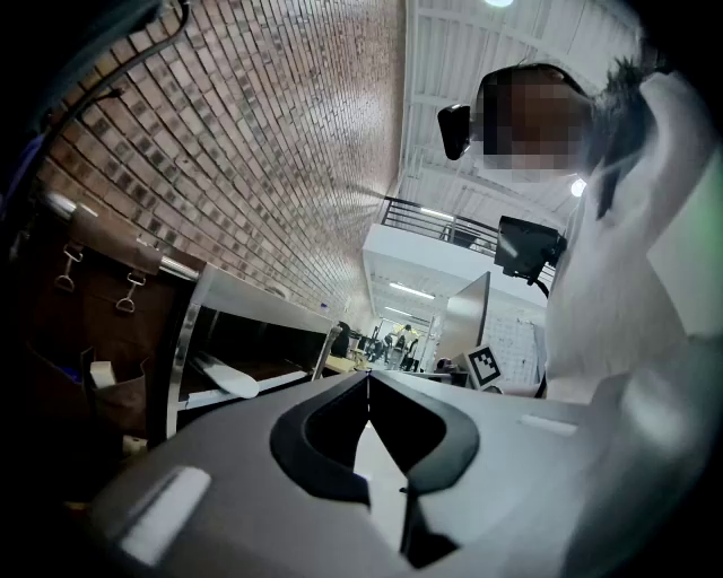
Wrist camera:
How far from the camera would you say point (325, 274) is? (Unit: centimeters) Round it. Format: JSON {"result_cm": 187}
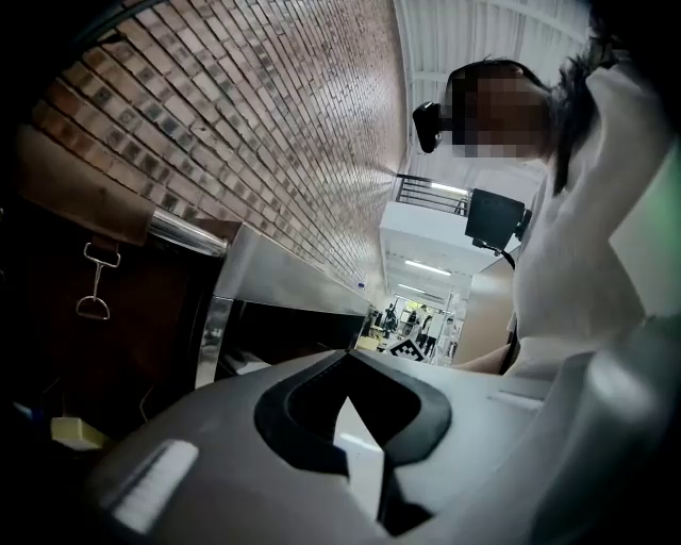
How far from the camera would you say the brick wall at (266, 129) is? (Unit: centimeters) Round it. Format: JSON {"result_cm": 50}
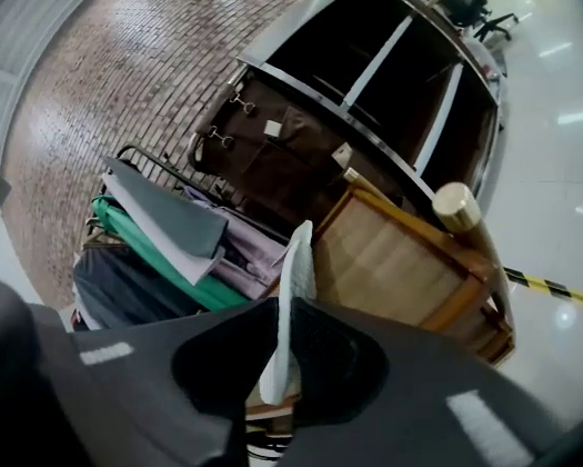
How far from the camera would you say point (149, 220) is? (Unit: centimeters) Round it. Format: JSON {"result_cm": 36}
